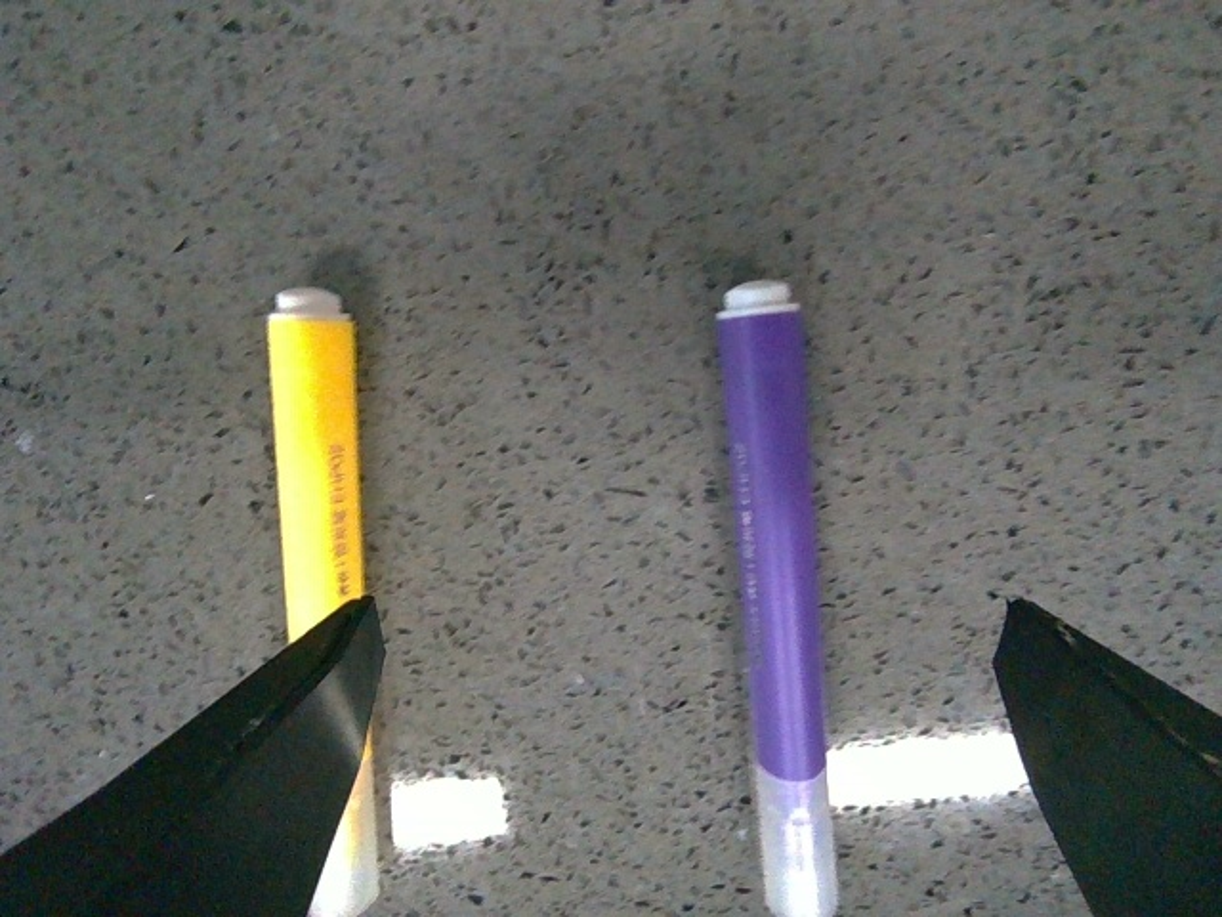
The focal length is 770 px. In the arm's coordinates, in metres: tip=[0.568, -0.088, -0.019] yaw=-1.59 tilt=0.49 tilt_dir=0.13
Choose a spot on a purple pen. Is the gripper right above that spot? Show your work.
Purple pen: at (772, 572)
Where the gripper would land: (672, 564)
Offset right in the image ≈ 0.019 m
Offset up in the image ≈ 0.000 m
Image right, in the arm's axes = (cos(yaw), sin(yaw)) = (cos(-1.59), sin(-1.59)) = (-0.019, -1.000)
Image up, in the arm's axes = (-sin(yaw), cos(yaw)) = (1.000, -0.019)
Move = offset right × image right + offset up × image up = 0.019 × (-0.019, -1.000) + 0.000 × (1.000, -0.019) = (0.000, -0.019) m
Goal = tip + move = (0.568, -0.088) + (0.000, -0.019) = (0.568, -0.107) m
Length of the move = √(0.000² + (-0.019)²) = 0.019 m
Lined up (within 0.02 m)? 0.019 < 0.02, so yes
